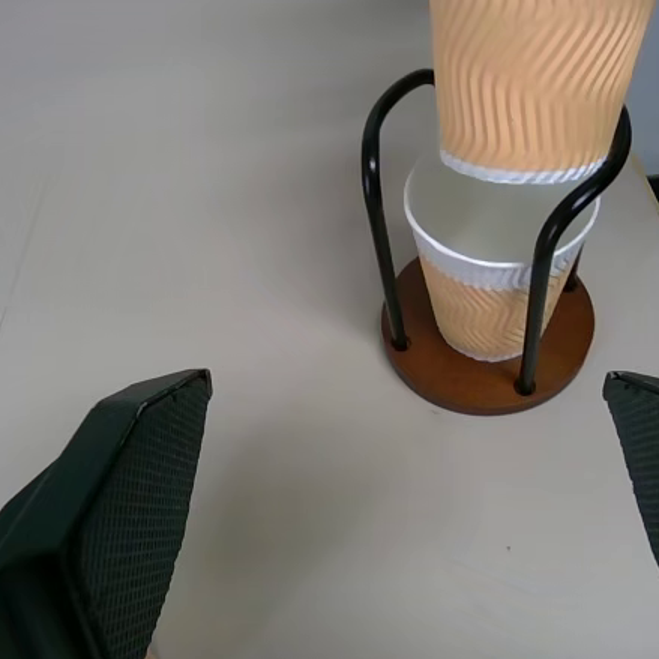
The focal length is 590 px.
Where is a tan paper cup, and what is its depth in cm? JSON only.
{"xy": [535, 57], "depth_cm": 15.6}
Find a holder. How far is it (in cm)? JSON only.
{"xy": [458, 383], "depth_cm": 28.5}
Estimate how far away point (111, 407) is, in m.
0.078
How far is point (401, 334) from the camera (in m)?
0.286
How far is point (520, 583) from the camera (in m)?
0.245
